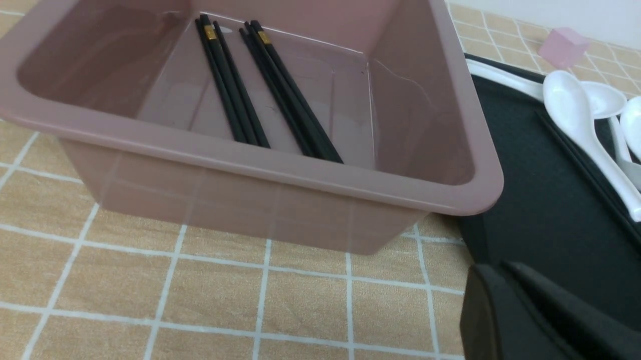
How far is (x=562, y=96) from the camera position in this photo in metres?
0.424

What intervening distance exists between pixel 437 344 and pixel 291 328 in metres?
0.078

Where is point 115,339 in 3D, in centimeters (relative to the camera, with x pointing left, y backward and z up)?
(9.3, -20.3, -6.9)

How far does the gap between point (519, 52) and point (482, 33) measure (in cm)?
4.7

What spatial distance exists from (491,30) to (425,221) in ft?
1.175

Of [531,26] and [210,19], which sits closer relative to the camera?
[210,19]

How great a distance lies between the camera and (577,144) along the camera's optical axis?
40.5 centimetres

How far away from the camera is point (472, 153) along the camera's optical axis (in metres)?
0.220

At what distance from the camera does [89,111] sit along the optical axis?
0.562ft

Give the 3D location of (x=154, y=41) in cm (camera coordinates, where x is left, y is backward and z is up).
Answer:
(12.4, -33.5, 10.6)

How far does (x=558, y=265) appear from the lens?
30.2 cm

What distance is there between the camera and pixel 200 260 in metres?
0.240

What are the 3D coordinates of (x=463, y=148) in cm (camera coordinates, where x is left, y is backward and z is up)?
(-7.1, -22.8, 1.9)

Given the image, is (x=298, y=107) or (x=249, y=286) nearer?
(x=249, y=286)

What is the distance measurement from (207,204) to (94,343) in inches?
3.08

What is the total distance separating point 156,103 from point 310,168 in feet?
0.601

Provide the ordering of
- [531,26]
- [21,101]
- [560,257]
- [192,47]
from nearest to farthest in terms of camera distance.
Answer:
[21,101], [560,257], [192,47], [531,26]

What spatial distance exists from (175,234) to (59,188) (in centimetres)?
6.9

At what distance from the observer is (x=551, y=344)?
86 mm

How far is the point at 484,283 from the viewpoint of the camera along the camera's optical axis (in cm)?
10.4

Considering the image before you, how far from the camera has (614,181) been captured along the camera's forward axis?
366mm

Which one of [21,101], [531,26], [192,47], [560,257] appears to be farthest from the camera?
[531,26]

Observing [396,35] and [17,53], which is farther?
[396,35]
